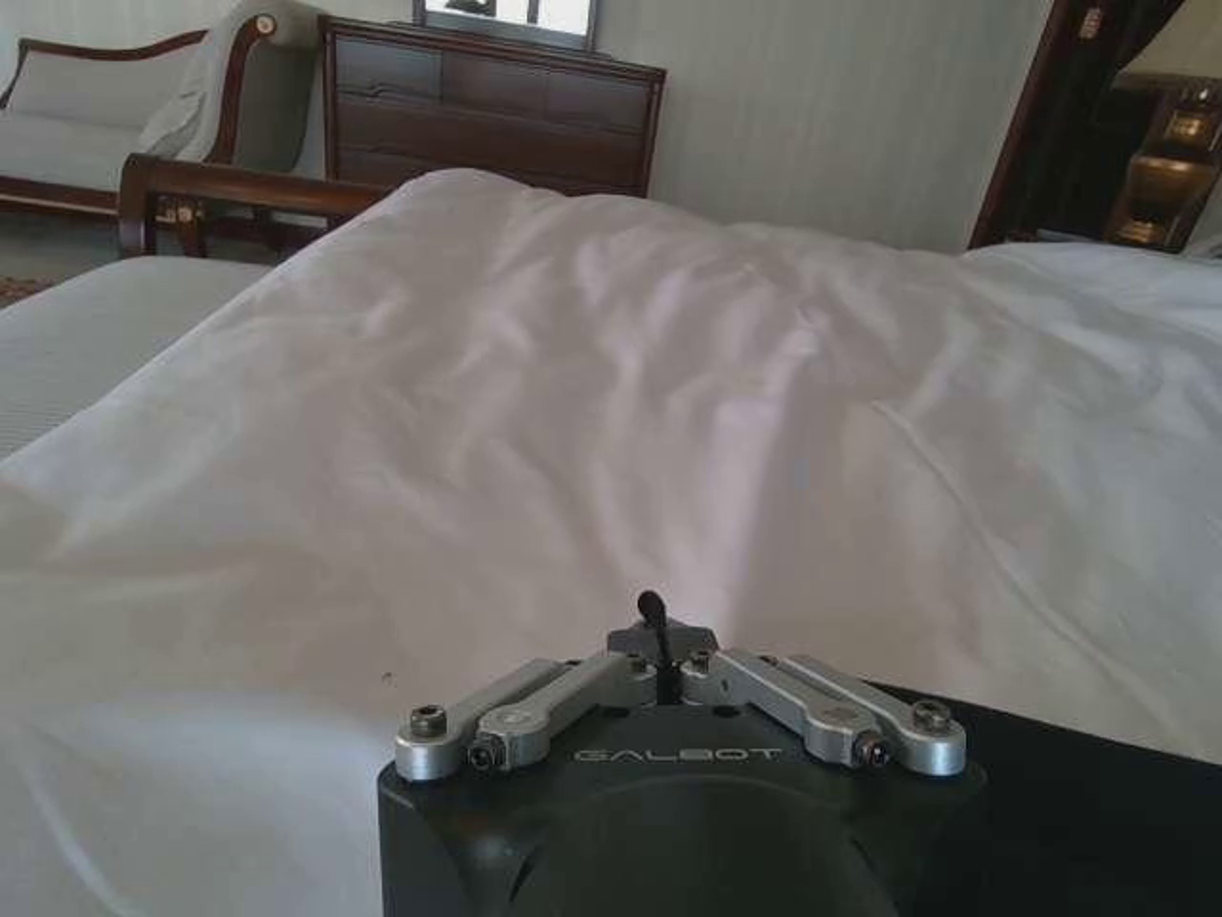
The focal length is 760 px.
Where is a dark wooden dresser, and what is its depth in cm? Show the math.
Pixel: (422, 100)
Endpoints: (328, 98), (654, 134)
Span in pixels = √((654 - 328)² + (134 - 98)²) = 328 px
Physical span ≈ 112.2 cm
Depth = focal length × physical span / span in pixels = 760 × 112.2 / 328 = 260.0 cm
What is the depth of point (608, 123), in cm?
263.5
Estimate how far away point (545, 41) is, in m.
2.90
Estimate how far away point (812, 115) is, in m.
3.12
